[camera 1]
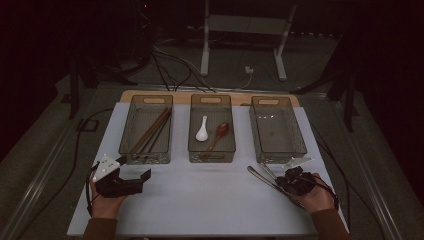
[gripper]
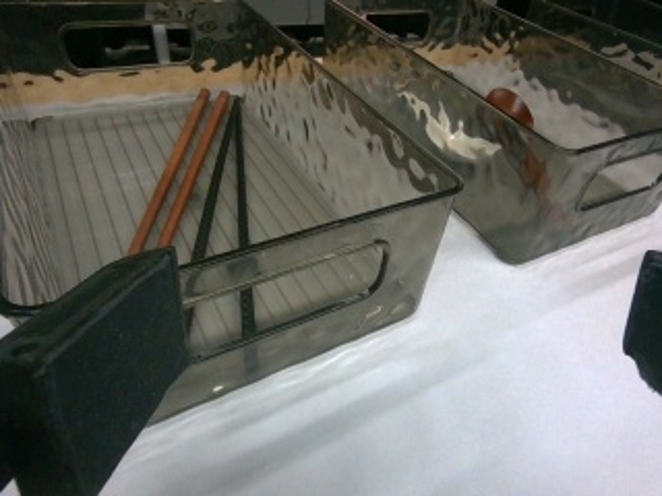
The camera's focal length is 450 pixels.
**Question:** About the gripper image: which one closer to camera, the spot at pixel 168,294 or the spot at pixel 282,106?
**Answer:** spot at pixel 168,294

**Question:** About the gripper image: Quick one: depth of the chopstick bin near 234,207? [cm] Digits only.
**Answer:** 27.2

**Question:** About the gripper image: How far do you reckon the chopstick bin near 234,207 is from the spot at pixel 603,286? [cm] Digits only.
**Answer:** 22.0

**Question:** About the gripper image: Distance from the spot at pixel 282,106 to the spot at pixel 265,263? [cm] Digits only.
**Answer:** 19.3

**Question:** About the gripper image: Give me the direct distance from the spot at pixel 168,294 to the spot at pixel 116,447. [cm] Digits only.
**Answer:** 2.5

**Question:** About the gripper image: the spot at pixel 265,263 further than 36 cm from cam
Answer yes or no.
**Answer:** no

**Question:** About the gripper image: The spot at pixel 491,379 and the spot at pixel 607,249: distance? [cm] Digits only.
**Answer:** 14.1

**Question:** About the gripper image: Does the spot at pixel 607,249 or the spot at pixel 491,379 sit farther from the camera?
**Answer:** spot at pixel 607,249

